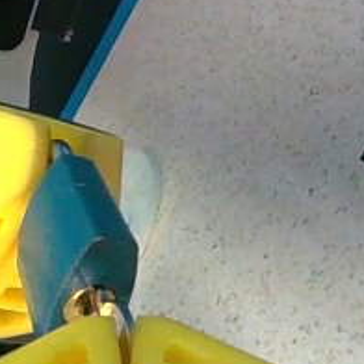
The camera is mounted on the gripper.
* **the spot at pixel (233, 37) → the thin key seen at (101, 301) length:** 42.5 centimeters
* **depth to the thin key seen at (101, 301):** 9.8 centimeters
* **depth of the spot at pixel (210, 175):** 45.4 centimeters
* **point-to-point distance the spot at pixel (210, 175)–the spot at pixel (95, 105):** 25.1 centimeters
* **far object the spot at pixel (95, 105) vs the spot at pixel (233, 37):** The spot at pixel (95, 105)
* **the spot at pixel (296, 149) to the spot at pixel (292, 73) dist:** 5.5 centimeters
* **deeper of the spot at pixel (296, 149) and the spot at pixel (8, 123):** The spot at pixel (296, 149)
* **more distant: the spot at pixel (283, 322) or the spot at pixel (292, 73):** The spot at pixel (292, 73)
